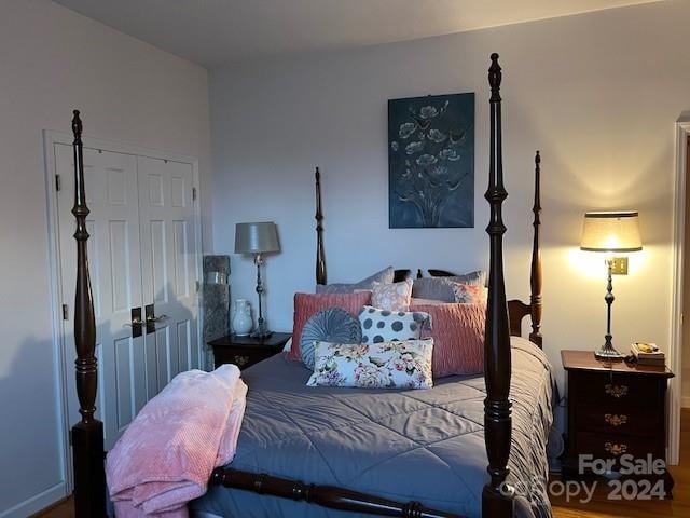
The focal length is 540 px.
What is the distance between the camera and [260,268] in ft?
13.2

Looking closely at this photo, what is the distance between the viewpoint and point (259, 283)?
395 centimetres

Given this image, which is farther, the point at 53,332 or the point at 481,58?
the point at 481,58

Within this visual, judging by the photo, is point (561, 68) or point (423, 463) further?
point (561, 68)

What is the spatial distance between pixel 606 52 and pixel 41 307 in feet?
11.4

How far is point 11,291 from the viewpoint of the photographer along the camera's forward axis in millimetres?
2686

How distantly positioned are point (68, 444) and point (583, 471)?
9.32 ft

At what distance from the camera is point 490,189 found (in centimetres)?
150

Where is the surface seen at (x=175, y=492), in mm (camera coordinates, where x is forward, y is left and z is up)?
(1636, 514, -707)

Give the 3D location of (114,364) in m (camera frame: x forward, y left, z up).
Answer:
(3.29, 1.40, -0.64)

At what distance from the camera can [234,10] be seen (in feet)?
9.96

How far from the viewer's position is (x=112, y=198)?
3.27 metres

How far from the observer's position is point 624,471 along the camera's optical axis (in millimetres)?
2936

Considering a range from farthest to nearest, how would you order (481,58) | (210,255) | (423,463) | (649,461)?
(210,255) > (481,58) > (649,461) > (423,463)

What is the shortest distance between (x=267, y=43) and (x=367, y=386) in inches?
96.4

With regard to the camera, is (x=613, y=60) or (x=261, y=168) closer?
(x=613, y=60)

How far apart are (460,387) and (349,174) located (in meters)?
1.89

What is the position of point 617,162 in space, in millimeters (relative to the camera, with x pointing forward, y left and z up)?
(3203, -1614, 572)

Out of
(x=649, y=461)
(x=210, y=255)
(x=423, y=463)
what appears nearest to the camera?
(x=423, y=463)

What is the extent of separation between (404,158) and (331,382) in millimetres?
1767

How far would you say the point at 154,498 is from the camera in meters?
1.63

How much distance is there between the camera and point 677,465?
316 cm

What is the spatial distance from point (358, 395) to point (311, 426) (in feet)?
1.30
